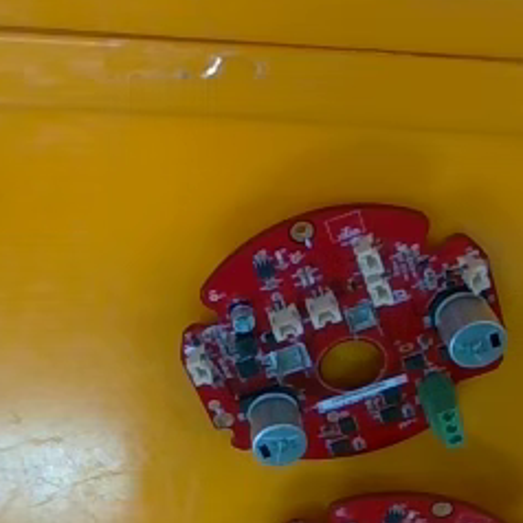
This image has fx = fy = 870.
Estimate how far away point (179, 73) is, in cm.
17.0
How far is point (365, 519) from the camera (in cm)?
26.8
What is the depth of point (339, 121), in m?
0.173
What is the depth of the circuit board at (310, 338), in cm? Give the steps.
Physical size ≈ 9.1 cm
Edges: (187, 369), (496, 292)
Size in the image = sqrt((496 - 187)^2 + (369 - 292)^2) = 318 px
Depth = focal length * physical size / size in the image = 870 * 9.1 / 318 = 24.9 cm
